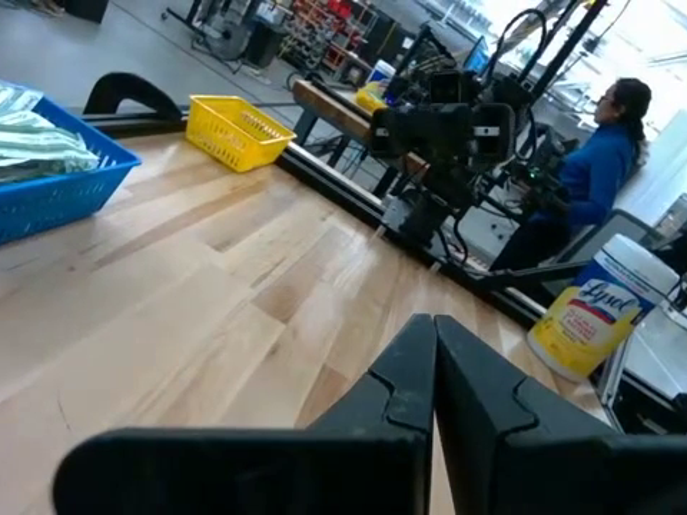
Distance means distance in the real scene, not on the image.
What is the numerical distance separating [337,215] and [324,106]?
1279mm

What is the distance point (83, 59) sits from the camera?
3.055 meters

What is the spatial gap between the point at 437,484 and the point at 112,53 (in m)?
3.890

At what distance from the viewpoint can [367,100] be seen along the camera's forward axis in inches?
84.00

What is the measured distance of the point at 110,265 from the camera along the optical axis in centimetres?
36.6

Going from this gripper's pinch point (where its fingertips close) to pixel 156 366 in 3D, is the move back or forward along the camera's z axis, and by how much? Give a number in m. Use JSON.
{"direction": "forward", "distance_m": 0.201}

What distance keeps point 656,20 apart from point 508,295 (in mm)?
4585

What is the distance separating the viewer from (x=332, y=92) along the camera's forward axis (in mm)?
2045

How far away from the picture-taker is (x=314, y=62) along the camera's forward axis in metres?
4.470

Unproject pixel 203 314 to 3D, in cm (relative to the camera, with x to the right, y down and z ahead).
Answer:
(-10.8, 4.4, 37.5)

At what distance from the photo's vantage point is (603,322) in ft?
2.052

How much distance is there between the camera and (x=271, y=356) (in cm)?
37.2

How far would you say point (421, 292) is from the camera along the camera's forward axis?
64.9 centimetres

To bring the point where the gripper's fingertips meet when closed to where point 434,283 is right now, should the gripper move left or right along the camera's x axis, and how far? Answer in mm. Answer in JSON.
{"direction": "right", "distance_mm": 120}

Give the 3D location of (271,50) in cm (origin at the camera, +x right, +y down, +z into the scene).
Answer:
(-69.9, -203.5, 464.7)

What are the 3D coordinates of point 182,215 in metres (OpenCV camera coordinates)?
(-0.159, -0.042, 0.481)

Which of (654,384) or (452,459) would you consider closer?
(452,459)

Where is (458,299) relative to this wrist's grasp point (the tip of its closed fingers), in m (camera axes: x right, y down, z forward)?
(0.160, 0.046, 0.603)

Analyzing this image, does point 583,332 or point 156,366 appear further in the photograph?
point 583,332

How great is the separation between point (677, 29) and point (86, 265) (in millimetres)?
5139

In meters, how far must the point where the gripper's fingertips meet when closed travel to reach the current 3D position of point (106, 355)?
0.254

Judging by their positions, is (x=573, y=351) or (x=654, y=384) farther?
(x=654, y=384)

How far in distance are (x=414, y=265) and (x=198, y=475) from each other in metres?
0.702

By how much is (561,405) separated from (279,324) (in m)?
0.365

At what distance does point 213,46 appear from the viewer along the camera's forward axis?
187.49 inches

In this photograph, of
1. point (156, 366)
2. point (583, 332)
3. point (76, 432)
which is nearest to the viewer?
point (76, 432)

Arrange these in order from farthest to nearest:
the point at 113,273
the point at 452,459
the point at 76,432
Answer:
the point at 113,273 > the point at 76,432 > the point at 452,459
